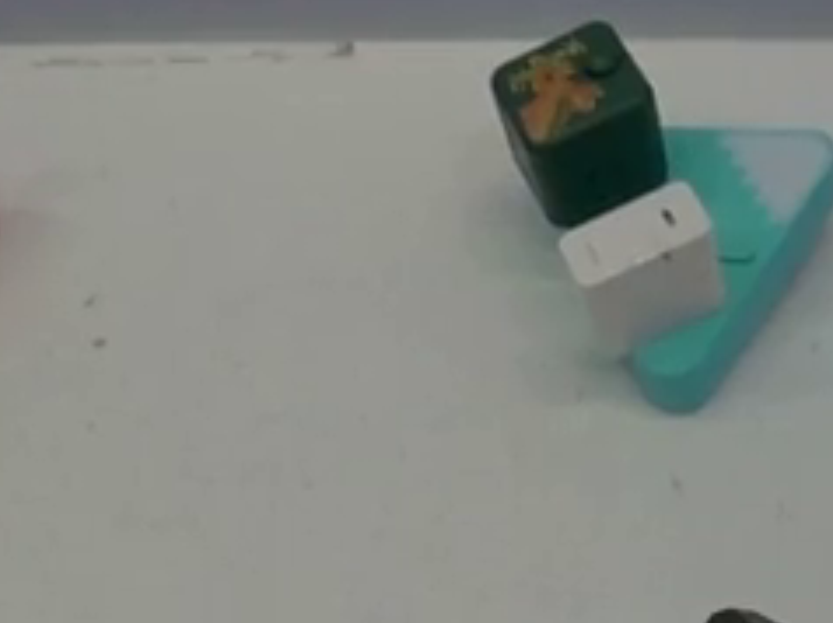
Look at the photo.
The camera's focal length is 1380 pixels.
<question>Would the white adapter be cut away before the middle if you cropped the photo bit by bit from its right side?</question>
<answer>yes</answer>
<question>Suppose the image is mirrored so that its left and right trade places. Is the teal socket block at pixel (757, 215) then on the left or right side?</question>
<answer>left</answer>
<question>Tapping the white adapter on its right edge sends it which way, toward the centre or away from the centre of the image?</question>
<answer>toward the centre</answer>
